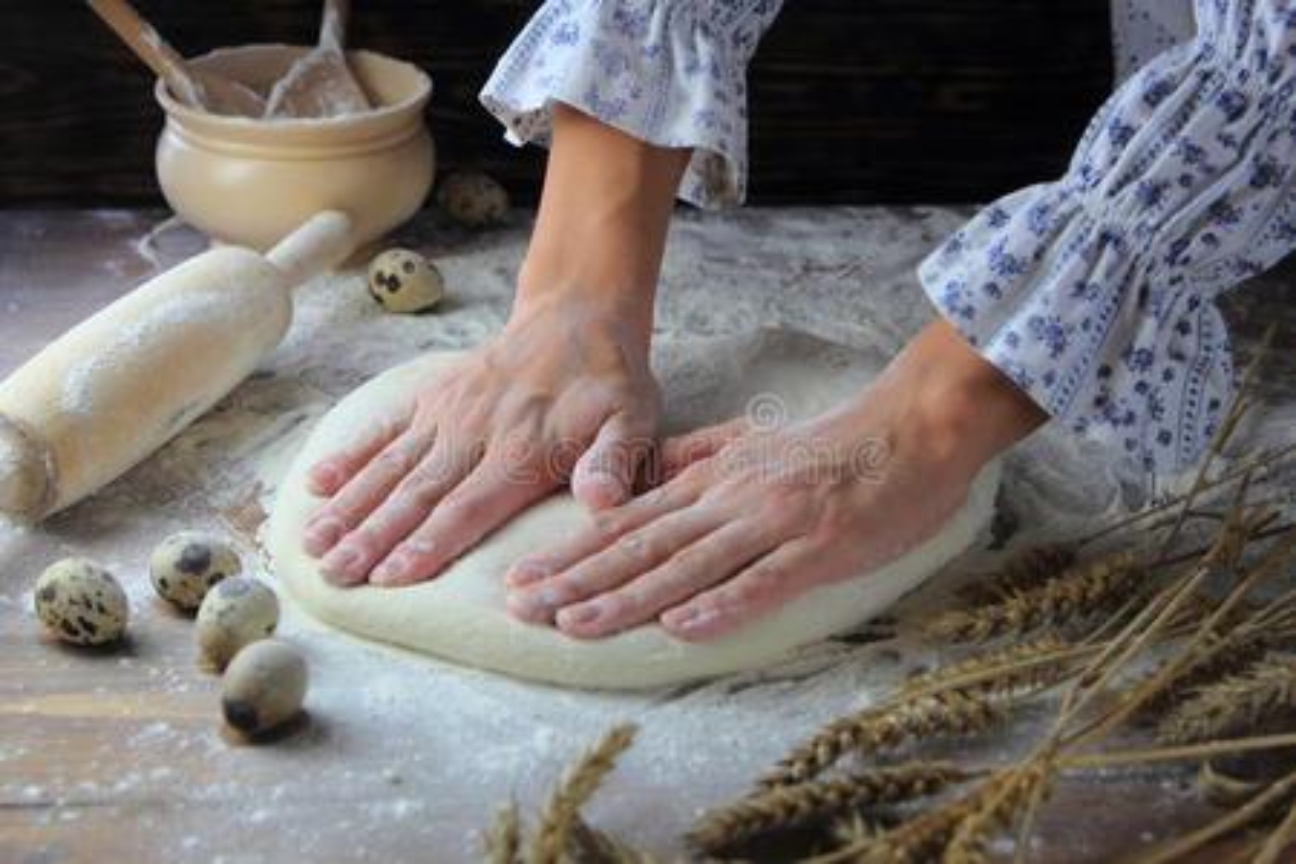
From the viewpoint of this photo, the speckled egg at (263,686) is 103 centimeters away.
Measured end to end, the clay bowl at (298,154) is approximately 13 centimeters.
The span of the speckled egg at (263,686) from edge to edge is 3 centimeters.
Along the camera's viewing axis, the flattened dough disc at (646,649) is 107 centimeters out.
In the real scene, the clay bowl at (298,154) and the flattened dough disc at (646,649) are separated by 42 centimeters, point to point.
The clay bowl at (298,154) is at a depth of 138 centimeters.
